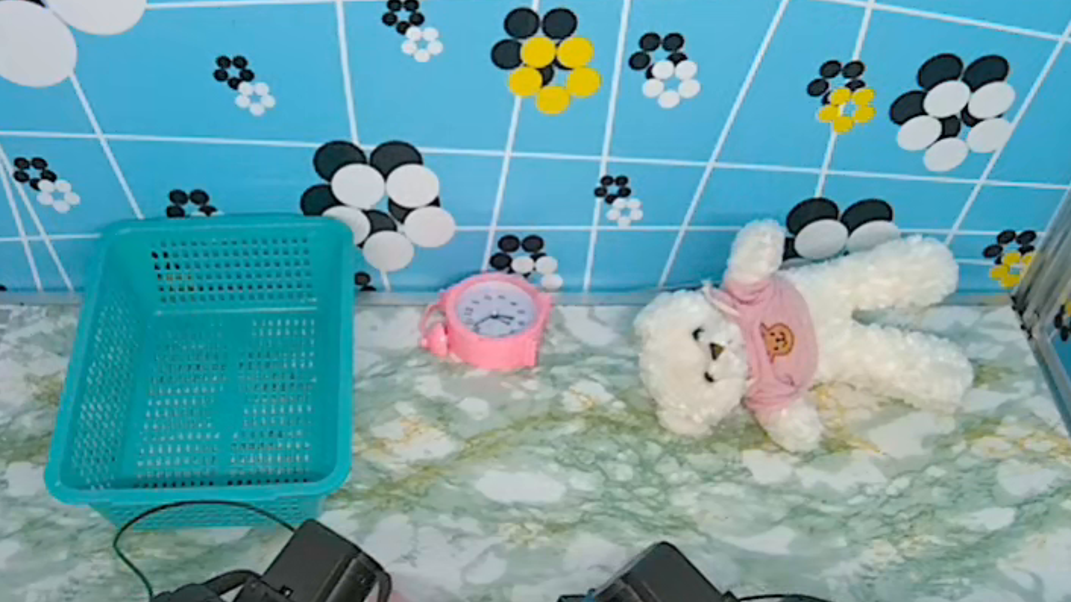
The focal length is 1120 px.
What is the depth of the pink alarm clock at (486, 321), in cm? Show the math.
Physical size: about 13.8 cm
Edge pixels: (420, 321), (551, 321)
Size in pixels = 551 - 420 = 131 px
Depth = focal length * physical size / size in pixels = 1120 * 13.8 / 131 = 118.0 cm
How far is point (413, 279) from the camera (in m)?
1.258
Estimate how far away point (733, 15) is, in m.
1.024
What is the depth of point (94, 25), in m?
1.014
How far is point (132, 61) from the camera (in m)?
1.046
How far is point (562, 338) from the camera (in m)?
1.194
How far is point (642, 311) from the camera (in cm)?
112.2
